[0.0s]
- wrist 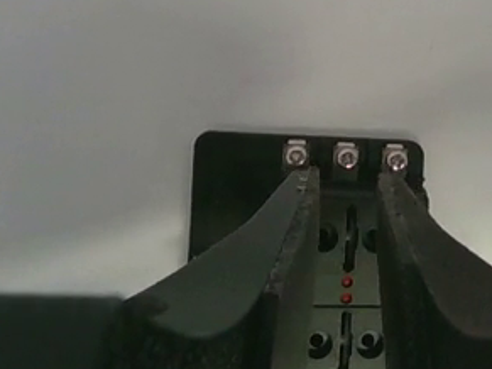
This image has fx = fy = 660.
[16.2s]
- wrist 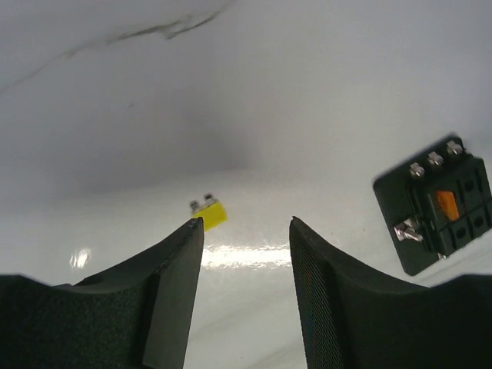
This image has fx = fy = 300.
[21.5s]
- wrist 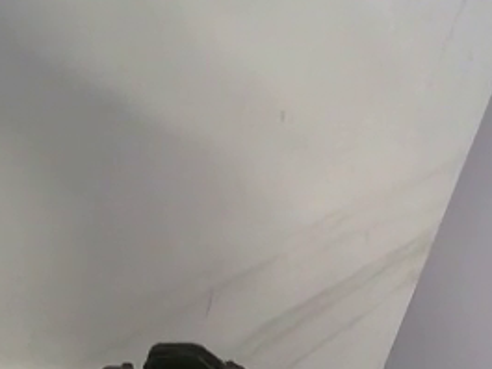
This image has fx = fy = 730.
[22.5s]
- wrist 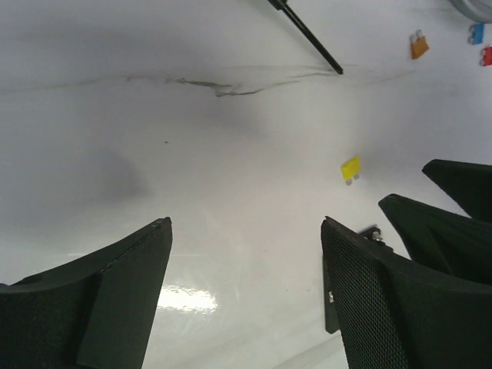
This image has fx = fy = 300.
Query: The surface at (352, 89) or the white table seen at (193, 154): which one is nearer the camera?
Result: white table seen at (193, 154)
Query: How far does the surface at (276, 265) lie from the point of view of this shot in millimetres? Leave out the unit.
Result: 226
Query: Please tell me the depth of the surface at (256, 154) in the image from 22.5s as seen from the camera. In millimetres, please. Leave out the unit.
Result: 197
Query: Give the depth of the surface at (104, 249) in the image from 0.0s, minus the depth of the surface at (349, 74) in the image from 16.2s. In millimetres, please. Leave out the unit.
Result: 28
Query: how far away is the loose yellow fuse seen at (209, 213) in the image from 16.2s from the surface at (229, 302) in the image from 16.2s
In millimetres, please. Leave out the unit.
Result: 67
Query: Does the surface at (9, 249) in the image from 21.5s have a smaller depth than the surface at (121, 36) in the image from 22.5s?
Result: Nope
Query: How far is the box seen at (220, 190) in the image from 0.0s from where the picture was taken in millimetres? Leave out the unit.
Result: 205
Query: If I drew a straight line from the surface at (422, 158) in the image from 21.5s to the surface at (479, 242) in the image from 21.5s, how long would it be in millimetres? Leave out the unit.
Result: 165
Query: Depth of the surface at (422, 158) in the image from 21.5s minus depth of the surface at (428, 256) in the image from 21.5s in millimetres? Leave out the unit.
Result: -139
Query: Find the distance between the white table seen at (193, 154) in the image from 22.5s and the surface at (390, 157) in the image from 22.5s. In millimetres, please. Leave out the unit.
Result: 188
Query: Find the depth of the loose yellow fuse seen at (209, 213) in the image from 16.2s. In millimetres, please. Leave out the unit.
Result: 186
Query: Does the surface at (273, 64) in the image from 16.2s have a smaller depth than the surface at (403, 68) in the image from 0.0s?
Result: Yep
